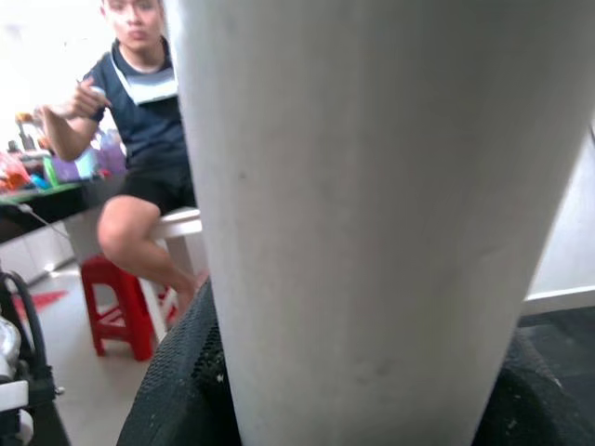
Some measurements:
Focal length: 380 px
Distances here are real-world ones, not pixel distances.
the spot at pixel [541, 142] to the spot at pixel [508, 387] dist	4 centimeters.
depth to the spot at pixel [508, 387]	6 centimeters.
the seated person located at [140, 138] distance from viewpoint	123 centimeters.
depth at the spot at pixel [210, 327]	7 centimeters.
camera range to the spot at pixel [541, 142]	4 centimeters.
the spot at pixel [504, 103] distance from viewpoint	4 centimeters.
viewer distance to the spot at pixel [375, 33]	4 centimeters.
